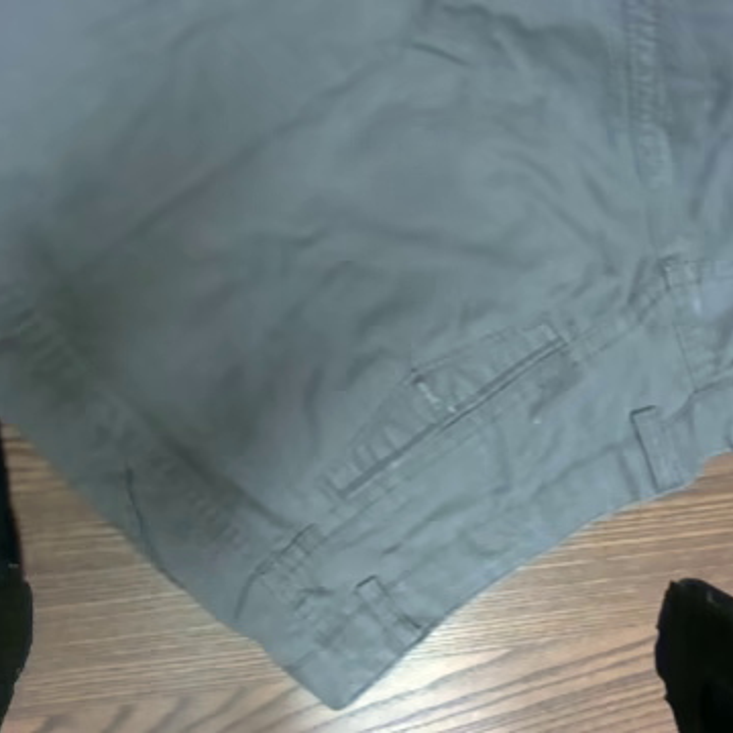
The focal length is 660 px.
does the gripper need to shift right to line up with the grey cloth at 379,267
yes
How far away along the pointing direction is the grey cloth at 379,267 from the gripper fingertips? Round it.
23 centimeters
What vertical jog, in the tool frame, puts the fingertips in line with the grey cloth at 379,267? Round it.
down: 2 centimeters
